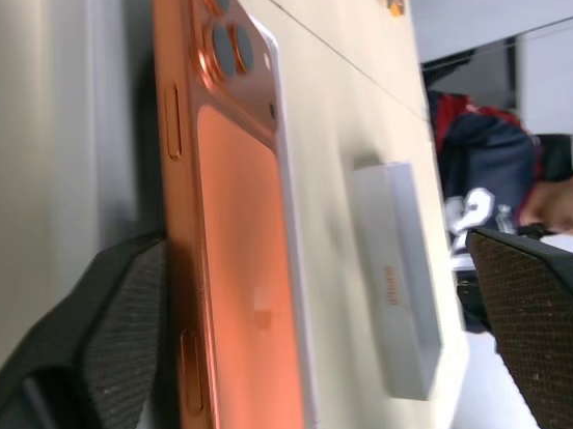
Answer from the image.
[request] I'm checking: the lid at x=400, y=278 further than 0.5 meters from the camera? Return a boolean.
[reply] false
[request] hey which is further back, the spot at pixel x=114, y=146 or the spot at pixel x=276, y=13
Tell me briefly.
[reply] The spot at pixel x=276, y=13, it's more distant.
[request] Distance of the spot at pixel x=276, y=13 relative to the lid at x=400, y=278? Tell me briefly.
[reply] Estimated: 0.214 meters.
[request] Is the separation between the spot at pixel x=110, y=28 and the camera under 0.05 meters? Return a boolean.
[reply] false
[request] For my depth test, please say which of the spot at pixel x=1, y=257 and the spot at pixel x=115, y=116 is the farther object. Tell me briefly.
[reply] The spot at pixel x=115, y=116, I'd say.
[request] Depth of the spot at pixel x=224, y=189 from the viewer? Tell me briefly.
[reply] Around 0.113 meters.
[request] Estimate the distance from the camera to the spot at pixel x=435, y=332. Tell me briefly.
[reply] 0.390 meters or so.
[request] What's the 3D distance the spot at pixel x=110, y=28 to the spot at pixel x=224, y=189? Tell me briefly.
[reply] The distance is about 0.063 meters.
